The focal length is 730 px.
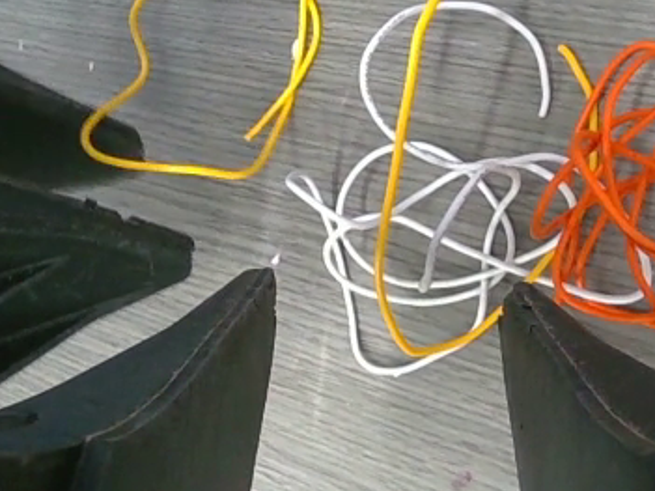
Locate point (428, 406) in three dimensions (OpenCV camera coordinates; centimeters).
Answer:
(2.8, 4.4, 20.0)

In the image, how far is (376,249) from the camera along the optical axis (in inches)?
7.89

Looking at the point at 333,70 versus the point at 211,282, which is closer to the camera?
the point at 333,70

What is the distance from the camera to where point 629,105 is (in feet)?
0.54

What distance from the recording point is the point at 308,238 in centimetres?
21.3

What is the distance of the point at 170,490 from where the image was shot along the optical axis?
8.9 cm

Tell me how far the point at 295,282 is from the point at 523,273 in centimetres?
7.0

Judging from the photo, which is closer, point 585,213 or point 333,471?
point 585,213

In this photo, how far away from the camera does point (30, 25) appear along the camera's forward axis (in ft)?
0.85

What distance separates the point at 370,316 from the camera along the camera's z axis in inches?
8.10

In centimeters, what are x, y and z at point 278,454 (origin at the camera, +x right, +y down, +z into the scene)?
(-1.4, 6.3, 22.6)

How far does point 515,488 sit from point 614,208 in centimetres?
8.2

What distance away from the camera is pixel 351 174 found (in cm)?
19.8

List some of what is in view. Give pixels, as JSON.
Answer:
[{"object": "white cable", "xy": [467, 6]}]

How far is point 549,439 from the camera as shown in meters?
0.10

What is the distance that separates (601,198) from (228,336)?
0.288 feet

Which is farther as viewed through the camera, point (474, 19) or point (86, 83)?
point (86, 83)

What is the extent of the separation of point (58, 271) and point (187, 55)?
0.287ft
